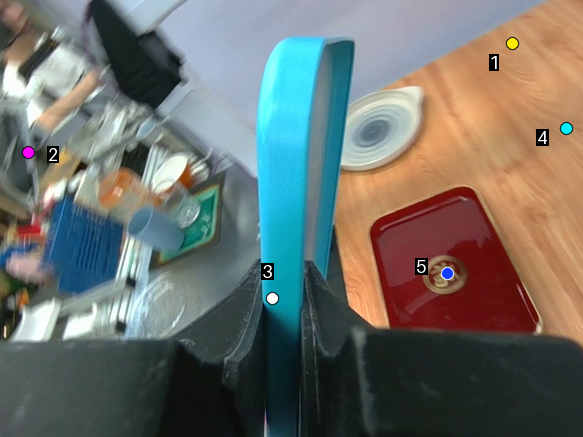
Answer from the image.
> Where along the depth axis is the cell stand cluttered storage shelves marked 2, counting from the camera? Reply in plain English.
700 millimetres.
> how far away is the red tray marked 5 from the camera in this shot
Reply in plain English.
523 millimetres.
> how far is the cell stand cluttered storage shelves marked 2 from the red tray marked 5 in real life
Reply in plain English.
I get 737 millimetres.
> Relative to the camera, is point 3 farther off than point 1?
no
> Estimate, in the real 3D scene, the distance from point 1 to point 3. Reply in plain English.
~771 millimetres
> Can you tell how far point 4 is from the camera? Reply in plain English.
I'd estimate 545 millimetres.
